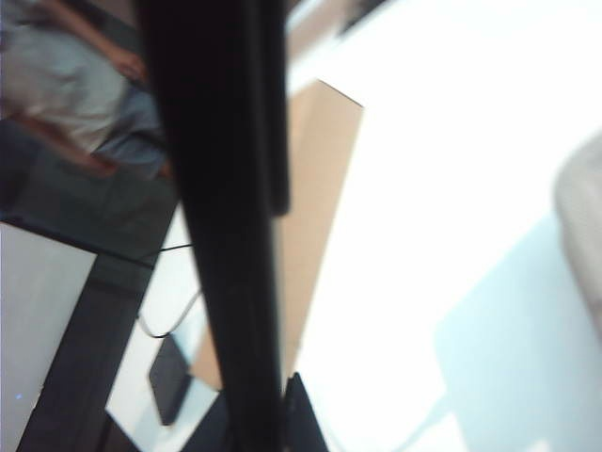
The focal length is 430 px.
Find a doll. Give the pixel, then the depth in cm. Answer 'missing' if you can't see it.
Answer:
missing
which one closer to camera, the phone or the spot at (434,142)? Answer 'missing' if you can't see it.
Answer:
the spot at (434,142)
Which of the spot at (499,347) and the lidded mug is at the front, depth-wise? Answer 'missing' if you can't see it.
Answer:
missing
